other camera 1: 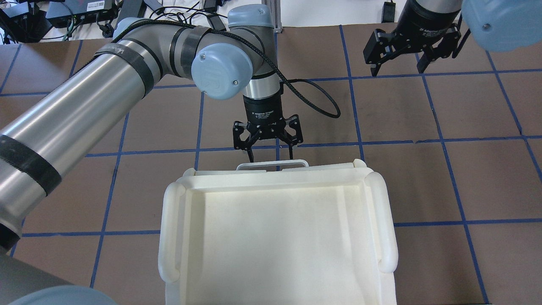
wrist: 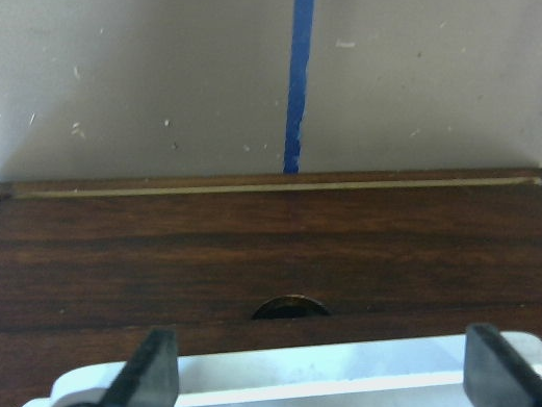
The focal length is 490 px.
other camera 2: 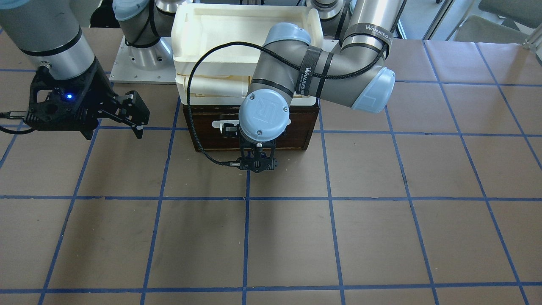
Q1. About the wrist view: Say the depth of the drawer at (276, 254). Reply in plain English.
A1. 25.3 cm.

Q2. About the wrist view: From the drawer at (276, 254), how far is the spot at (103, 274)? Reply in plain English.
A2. Straight line: 8.7 cm.

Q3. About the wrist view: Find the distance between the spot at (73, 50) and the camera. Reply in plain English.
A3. Its depth is about 24.9 cm.

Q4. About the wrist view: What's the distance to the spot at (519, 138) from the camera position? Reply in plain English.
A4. Roughly 29.6 cm from the viewpoint.

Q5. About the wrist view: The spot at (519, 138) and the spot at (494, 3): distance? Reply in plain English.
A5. approx 9.1 cm

